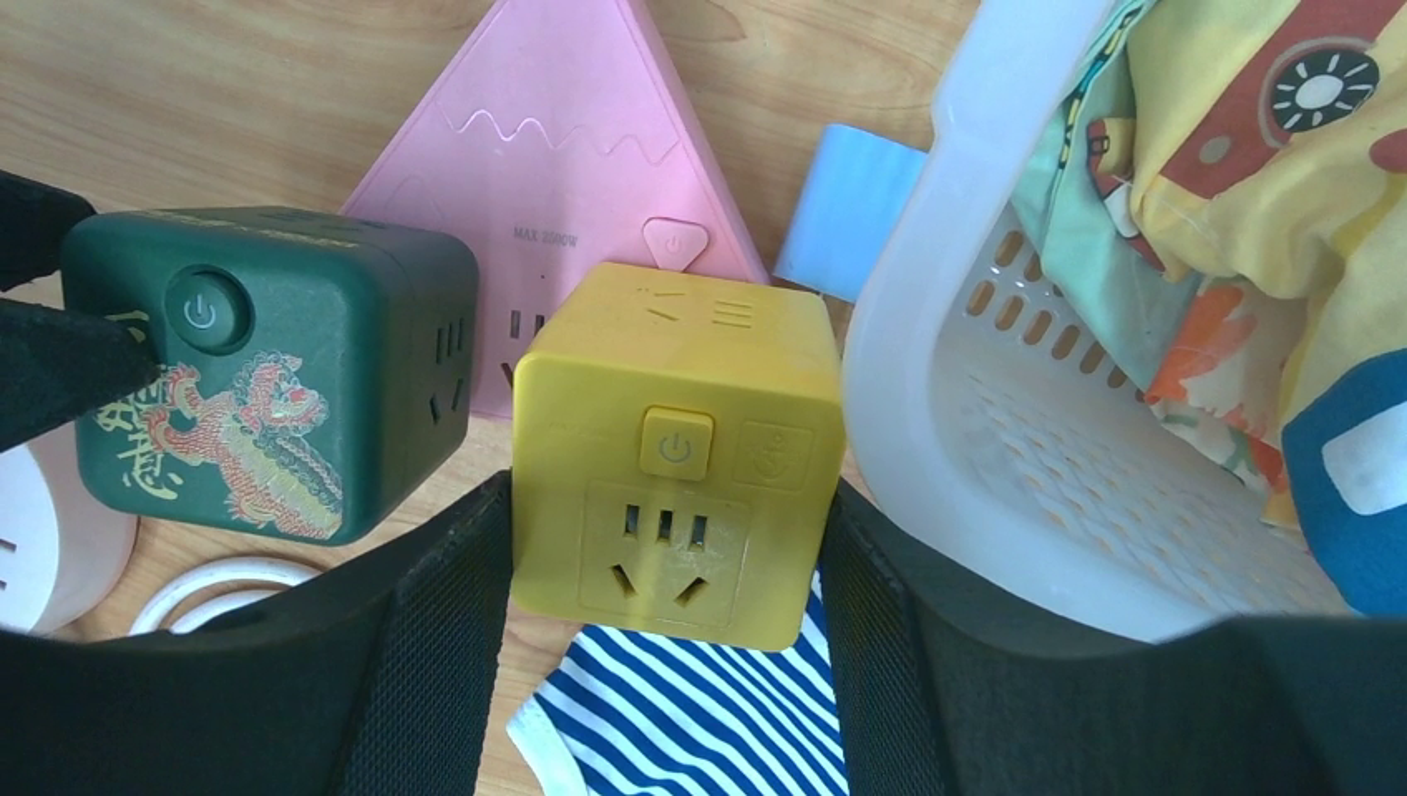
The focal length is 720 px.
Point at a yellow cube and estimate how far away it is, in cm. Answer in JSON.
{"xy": [676, 382], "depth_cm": 11.9}
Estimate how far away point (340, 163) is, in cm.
21.0
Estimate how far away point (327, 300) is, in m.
0.120
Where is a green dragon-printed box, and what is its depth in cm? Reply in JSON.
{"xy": [296, 307], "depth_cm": 12.0}
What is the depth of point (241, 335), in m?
0.122
